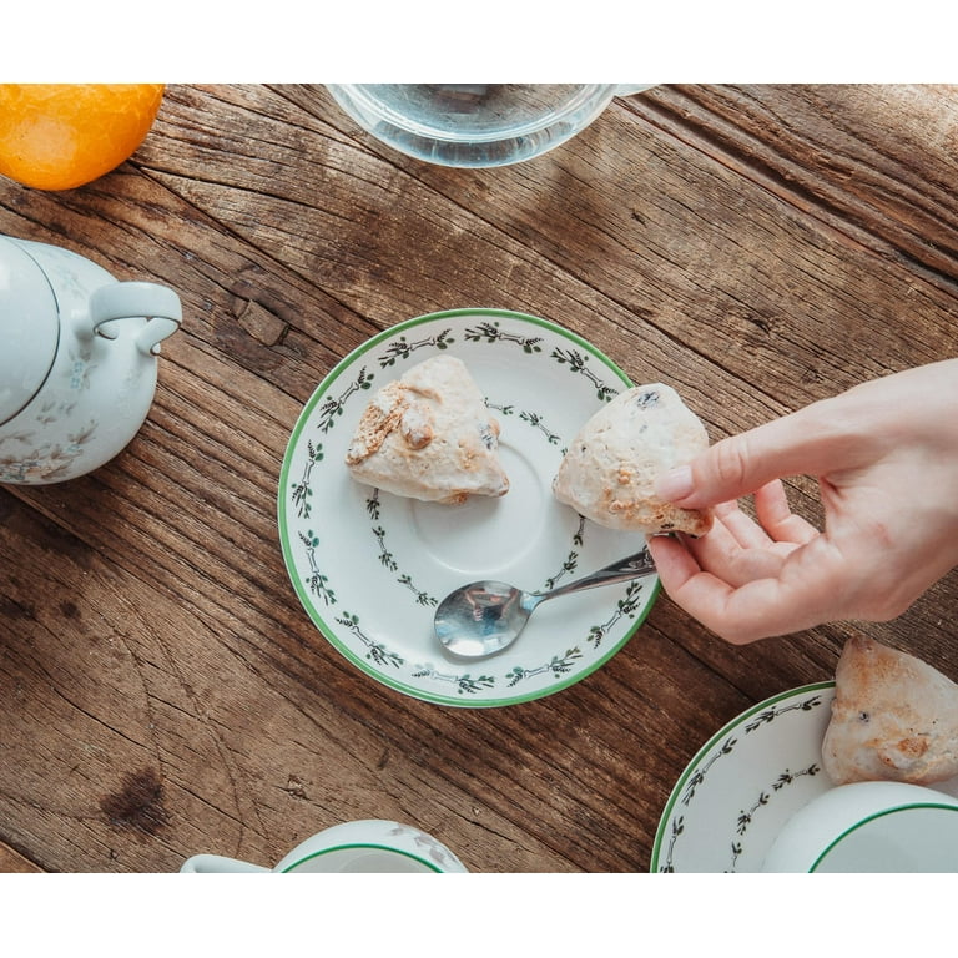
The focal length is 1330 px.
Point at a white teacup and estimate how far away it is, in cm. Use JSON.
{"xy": [349, 853], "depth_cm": 46.9}
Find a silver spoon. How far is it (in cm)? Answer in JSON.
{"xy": [512, 606], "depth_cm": 51.2}
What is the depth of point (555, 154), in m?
0.537
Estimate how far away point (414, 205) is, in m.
0.536
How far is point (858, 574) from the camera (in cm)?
45.0
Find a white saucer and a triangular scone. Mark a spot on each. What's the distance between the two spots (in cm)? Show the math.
White saucer: at (480, 538), depth ≈ 52.2 cm
Triangular scone: at (429, 437), depth ≈ 49.6 cm
Offset in the image plane ≈ 4.3 cm
Depth offset = 52.2 − 49.6 = 2.6 cm
Total distance = √(offset in the image plane² + depth offset²) = √(4.3² + 2.6²) = 5.0 cm
